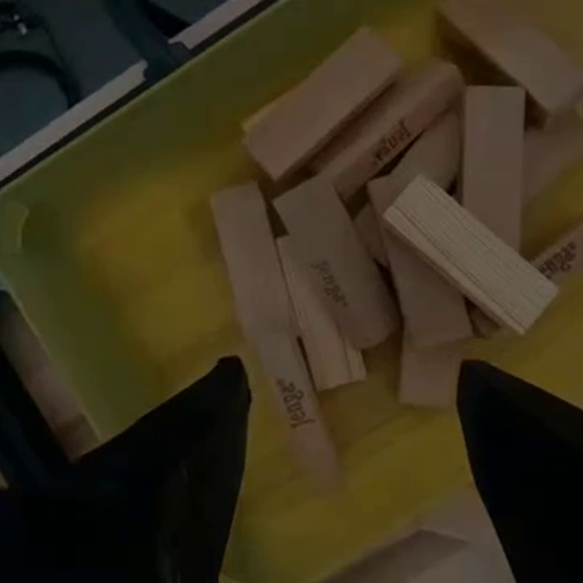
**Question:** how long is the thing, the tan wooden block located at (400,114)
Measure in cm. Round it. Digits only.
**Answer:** 7

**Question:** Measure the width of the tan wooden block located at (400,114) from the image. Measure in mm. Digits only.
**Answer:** 25

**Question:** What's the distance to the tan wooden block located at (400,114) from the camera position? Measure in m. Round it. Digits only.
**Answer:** 0.23

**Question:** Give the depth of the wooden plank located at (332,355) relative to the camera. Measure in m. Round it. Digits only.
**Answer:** 0.23

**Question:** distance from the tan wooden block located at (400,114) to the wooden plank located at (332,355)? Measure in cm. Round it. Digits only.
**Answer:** 11

